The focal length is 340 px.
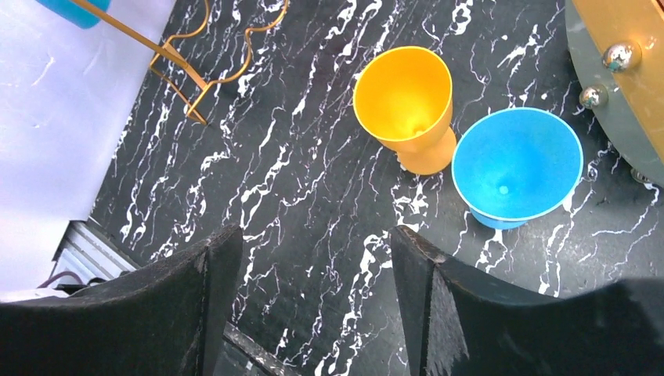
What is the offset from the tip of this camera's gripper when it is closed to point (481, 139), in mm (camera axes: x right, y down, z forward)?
(129, -60, 127)

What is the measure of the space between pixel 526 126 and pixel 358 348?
322 millimetres

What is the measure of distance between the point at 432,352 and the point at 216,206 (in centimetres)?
51.3

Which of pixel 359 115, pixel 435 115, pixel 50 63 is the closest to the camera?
pixel 359 115

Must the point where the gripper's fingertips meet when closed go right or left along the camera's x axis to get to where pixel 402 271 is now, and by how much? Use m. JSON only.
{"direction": "right", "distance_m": 0.034}

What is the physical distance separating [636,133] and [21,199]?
0.891m

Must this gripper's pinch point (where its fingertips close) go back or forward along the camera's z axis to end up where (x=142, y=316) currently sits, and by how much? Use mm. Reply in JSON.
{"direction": "back", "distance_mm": 79}

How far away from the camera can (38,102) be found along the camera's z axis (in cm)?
58.1

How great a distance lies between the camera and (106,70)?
2.126 feet

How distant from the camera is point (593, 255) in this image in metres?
0.346

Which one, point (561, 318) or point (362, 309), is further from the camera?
point (362, 309)

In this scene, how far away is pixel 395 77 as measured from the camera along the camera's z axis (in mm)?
322

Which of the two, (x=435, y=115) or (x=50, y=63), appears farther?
(x=50, y=63)

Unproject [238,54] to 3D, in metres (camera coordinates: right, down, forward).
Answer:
(-0.164, -0.239, 0.590)

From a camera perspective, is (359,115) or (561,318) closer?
(561,318)

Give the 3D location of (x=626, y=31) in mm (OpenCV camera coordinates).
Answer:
(215, -117, 247)

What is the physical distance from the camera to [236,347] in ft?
1.649

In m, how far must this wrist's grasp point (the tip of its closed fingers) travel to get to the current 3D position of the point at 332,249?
0.321

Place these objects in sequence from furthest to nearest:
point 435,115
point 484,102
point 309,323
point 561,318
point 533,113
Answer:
point 309,323 → point 484,102 → point 435,115 → point 533,113 → point 561,318

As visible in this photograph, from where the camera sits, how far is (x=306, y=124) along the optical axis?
51.2 cm

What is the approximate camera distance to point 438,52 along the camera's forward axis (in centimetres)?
44.6

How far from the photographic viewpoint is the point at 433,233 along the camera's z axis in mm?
414

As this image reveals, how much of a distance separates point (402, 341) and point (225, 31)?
58.4 centimetres

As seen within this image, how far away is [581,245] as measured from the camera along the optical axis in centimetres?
35.2

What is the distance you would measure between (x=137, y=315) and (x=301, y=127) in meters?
0.463

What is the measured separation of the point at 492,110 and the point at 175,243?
531 mm

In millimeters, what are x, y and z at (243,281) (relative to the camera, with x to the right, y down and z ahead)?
(-134, 136, 513)
